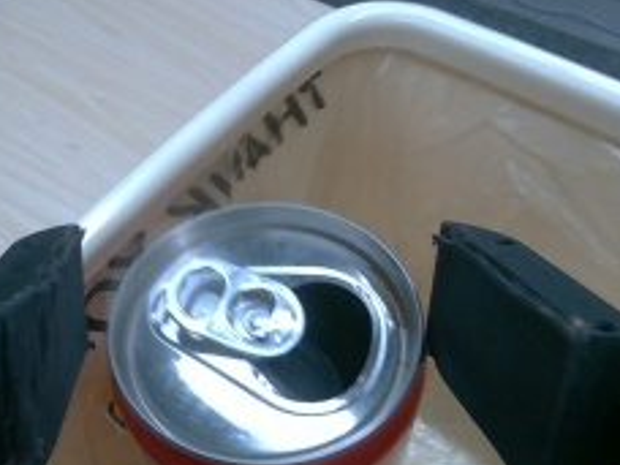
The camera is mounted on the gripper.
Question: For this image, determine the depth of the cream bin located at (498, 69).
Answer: ~16.0cm

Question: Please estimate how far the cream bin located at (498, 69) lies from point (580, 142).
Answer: ~2.7cm

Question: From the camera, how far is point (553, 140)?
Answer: ~16.5cm

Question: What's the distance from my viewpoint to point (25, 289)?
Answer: ~7.2cm

